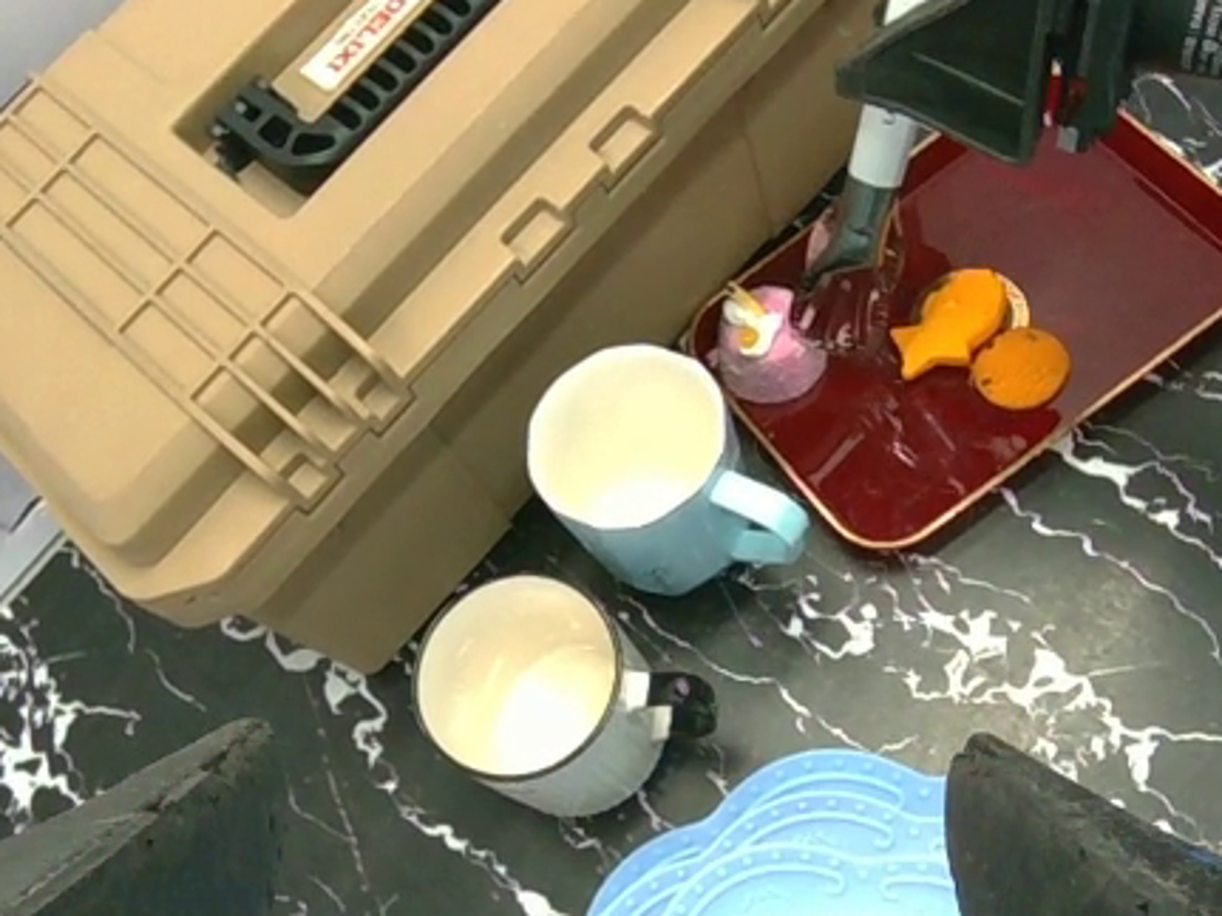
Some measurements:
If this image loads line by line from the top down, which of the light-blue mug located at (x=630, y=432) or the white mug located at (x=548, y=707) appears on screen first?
the light-blue mug
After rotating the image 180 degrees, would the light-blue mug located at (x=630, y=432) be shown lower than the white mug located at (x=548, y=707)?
yes
